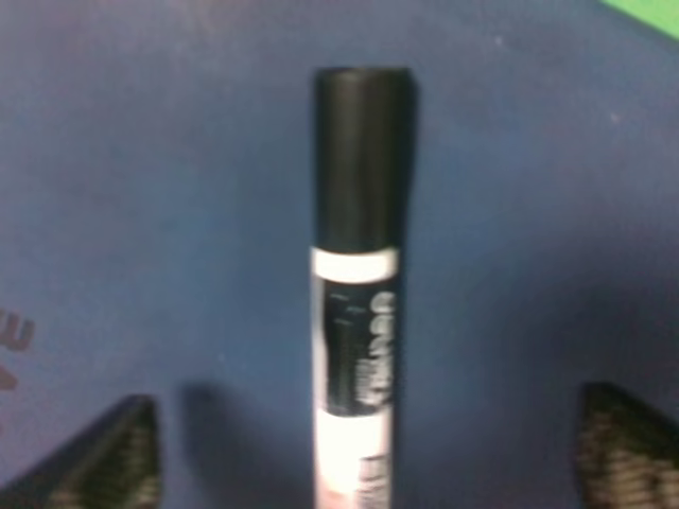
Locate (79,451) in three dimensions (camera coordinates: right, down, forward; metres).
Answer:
(-0.038, 0.028, 0.094)

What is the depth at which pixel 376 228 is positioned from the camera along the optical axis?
112 mm

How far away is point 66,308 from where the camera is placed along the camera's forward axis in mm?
134

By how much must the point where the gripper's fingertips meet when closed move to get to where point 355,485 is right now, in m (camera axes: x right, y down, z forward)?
(-0.001, 0.014, 0.008)

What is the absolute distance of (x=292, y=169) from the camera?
12.4 centimetres

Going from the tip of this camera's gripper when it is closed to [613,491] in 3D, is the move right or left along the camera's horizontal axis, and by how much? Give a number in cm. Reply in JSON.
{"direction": "right", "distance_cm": 4.0}

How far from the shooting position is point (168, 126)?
4.83 inches

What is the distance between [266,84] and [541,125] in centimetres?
5.2

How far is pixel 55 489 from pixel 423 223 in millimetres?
78

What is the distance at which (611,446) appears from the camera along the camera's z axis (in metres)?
0.103

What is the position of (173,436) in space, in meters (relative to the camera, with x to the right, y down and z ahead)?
(-0.036, 0.040, 0.143)

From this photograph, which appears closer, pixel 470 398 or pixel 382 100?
pixel 382 100

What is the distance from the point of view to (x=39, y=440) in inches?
5.69

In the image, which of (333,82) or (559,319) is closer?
(333,82)

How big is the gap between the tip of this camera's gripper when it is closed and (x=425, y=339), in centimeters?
2.4

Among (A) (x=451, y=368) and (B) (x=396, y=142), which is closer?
(B) (x=396, y=142)

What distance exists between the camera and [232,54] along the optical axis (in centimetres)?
11.9

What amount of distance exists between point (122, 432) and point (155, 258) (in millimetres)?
40

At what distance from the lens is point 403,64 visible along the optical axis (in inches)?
4.64

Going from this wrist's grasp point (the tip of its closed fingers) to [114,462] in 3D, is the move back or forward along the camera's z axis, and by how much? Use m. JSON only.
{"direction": "back", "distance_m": 0.022}

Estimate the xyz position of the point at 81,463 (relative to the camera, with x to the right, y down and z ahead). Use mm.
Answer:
(-36, 29, 91)

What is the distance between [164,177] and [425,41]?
56 millimetres

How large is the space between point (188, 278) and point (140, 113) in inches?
1.32

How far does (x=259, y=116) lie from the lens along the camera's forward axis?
12.2cm
